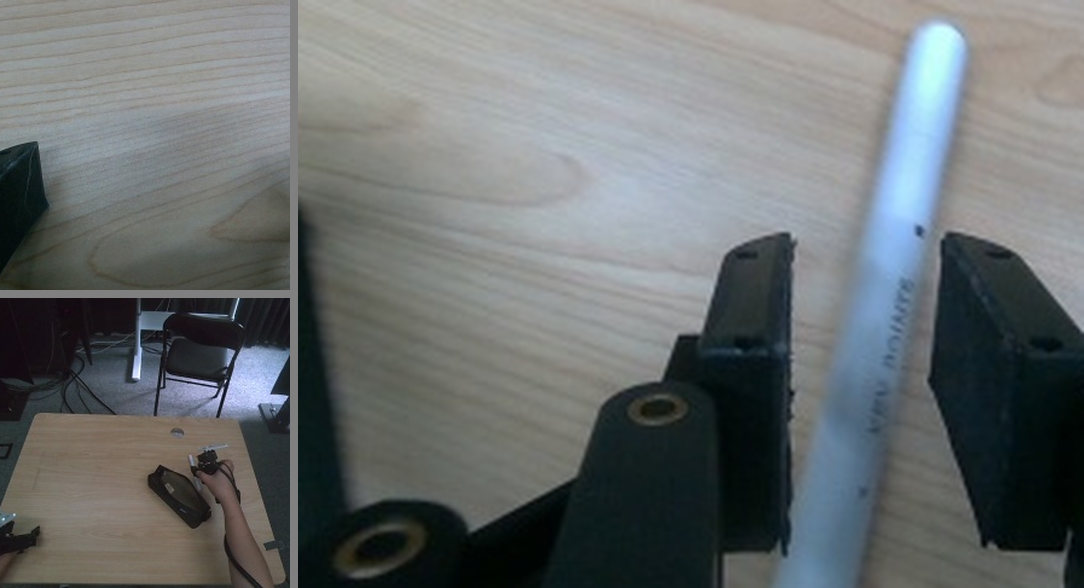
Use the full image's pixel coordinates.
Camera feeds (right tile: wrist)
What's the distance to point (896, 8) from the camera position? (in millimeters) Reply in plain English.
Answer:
Roughly 156 mm.
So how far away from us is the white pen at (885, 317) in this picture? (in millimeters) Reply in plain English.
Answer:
Roughly 124 mm from the viewpoint.
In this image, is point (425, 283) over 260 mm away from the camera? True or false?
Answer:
false
